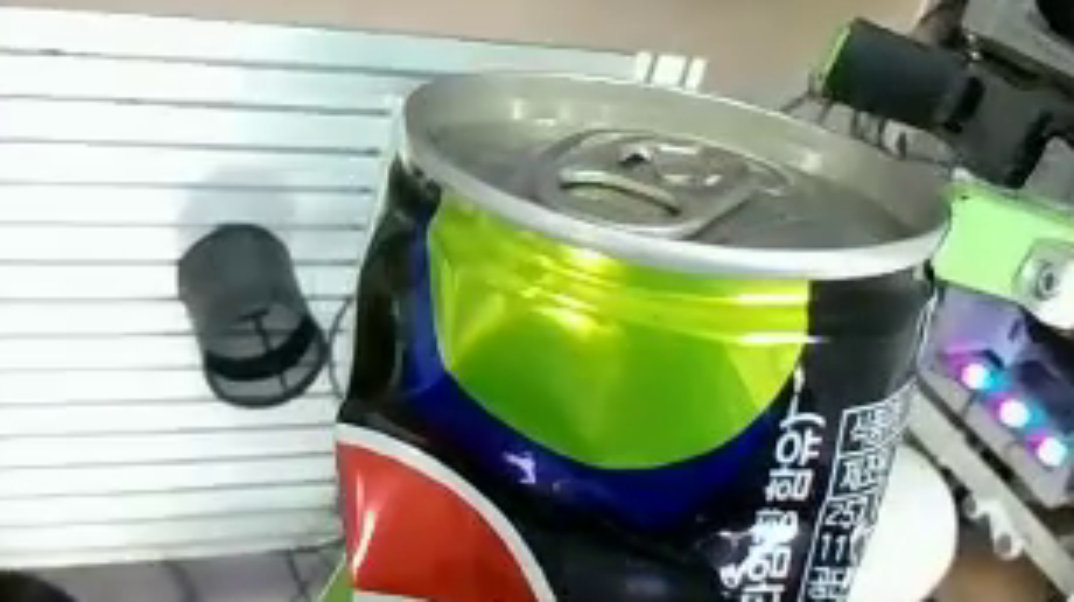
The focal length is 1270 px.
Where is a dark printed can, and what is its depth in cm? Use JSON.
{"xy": [648, 299], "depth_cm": 10.9}
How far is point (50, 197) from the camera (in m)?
0.709
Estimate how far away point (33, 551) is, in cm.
82.0
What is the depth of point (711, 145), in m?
0.135
